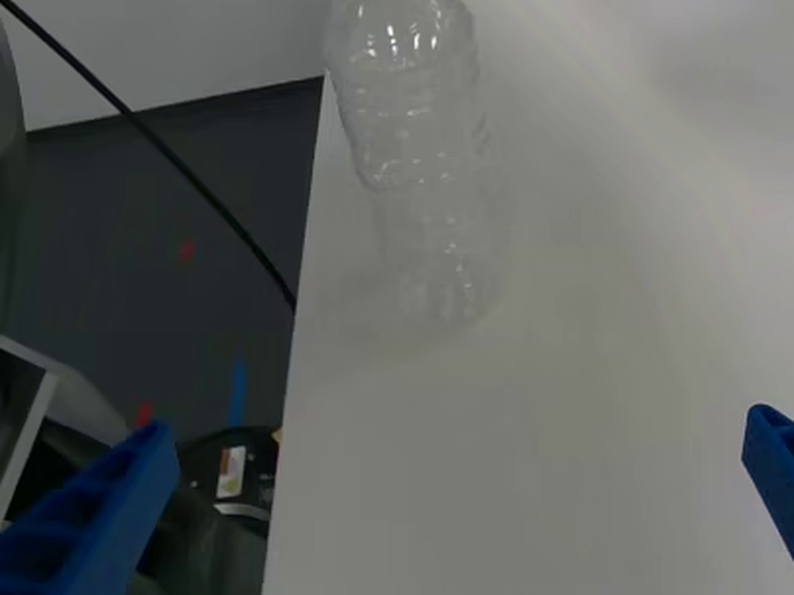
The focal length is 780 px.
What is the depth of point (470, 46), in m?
0.32
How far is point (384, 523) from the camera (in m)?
0.32
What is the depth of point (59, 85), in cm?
195.6
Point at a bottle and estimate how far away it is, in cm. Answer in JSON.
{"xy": [403, 69], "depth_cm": 30.3}
